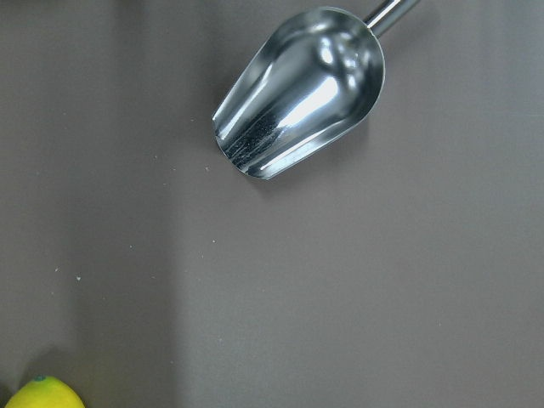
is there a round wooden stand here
no
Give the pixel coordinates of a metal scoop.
[302, 88]
